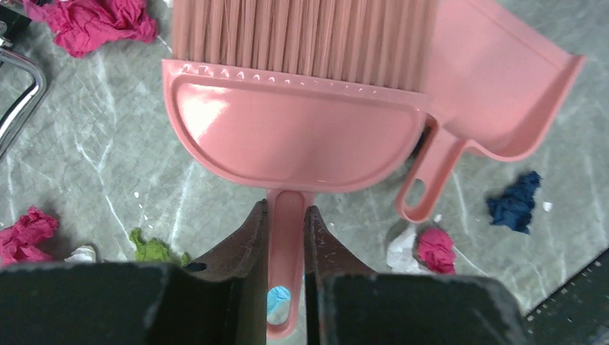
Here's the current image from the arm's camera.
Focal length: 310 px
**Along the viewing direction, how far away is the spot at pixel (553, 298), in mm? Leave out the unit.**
296

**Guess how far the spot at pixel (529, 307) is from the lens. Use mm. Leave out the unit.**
296

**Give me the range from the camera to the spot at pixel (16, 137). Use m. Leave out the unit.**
0.25

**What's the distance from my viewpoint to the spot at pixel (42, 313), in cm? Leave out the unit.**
3

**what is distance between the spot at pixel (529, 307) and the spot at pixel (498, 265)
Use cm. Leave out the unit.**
6

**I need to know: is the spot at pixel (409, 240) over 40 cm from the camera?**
No.

